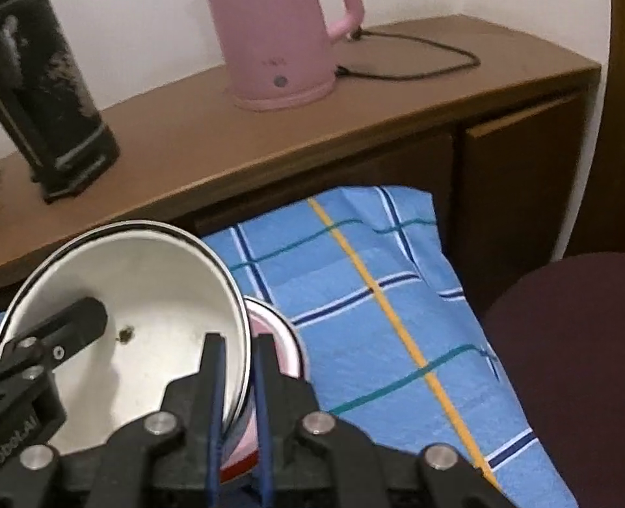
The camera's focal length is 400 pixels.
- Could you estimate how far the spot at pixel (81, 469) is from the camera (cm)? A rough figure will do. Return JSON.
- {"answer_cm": 6}
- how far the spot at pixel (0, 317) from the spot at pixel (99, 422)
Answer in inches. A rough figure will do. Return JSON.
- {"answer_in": 12}
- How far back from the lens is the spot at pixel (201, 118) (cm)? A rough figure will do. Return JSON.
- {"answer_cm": 48}
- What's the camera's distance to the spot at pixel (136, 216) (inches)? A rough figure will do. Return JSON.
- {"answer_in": 14}
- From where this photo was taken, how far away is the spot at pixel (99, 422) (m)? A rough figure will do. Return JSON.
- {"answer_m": 0.14}
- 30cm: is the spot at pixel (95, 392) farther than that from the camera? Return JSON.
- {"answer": false}
